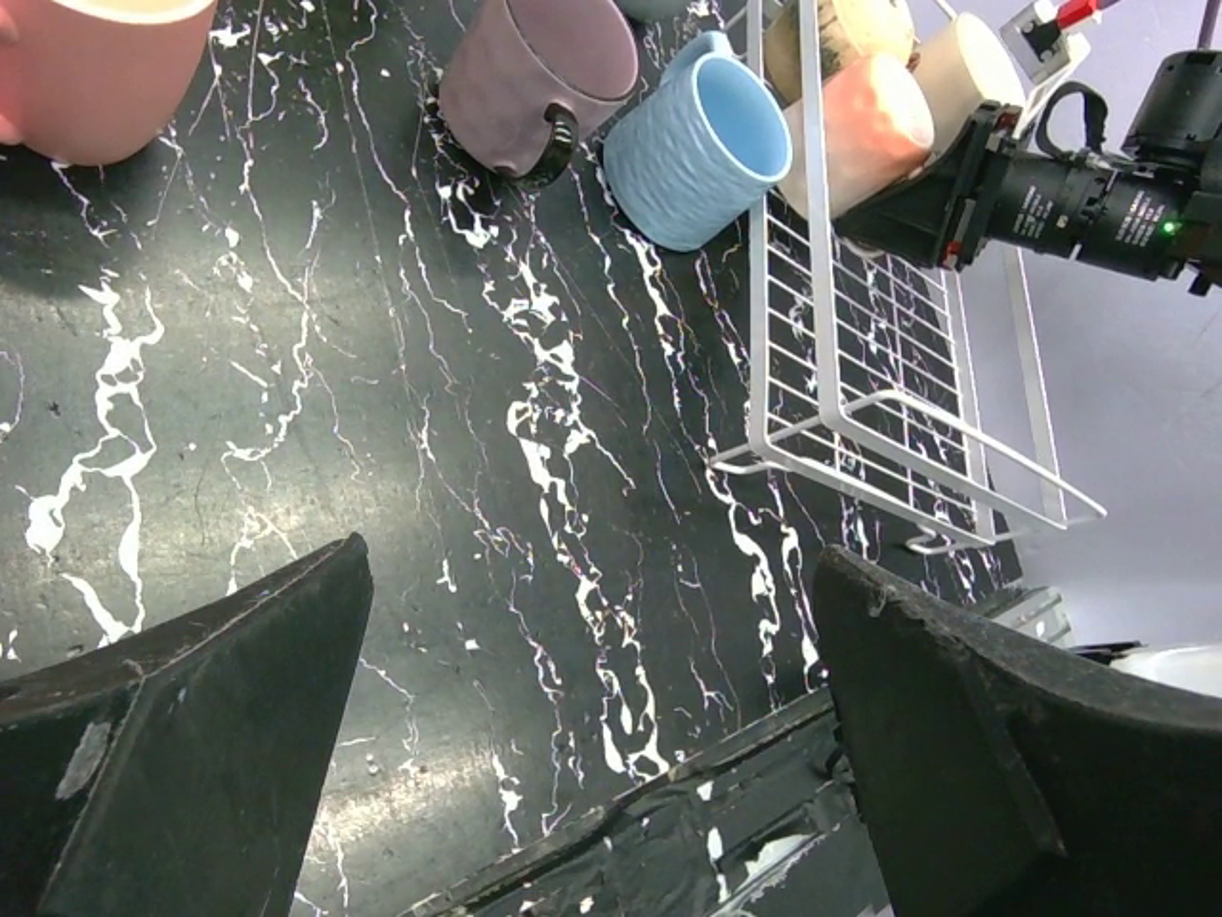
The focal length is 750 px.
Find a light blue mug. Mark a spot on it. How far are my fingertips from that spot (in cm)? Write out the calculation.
Where the fingertips would meet: at (587, 559), depth ≈ 14.9 cm
Light blue mug: at (701, 148), depth ≈ 44.8 cm
Ahead = object depth − fingertip depth = 44.8 − 14.9 = 29.9 cm
Right of the fingertips ≈ 6.5 cm
Down from the fingertips ≈ -20.8 cm
Total distance = √(ahead² + right² + down²) = √(29.9² + 6.5² + (-20.8)²) = 37.0 cm
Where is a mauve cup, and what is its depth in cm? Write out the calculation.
Location: (541, 71)
Edge pixels: (464, 35), (608, 117)
Span in pixels = √((608 − 464)² + (117 − 35)²) = 166 px
Actual span ≈ 8.7 cm
Depth = focal length × actual span / span in pixels = 750 × 8.7 / 166 = 39.3 cm
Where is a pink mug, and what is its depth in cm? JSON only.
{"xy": [96, 71], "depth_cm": 25.0}
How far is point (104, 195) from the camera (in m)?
0.31
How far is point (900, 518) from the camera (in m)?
0.61
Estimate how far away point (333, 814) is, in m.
0.30
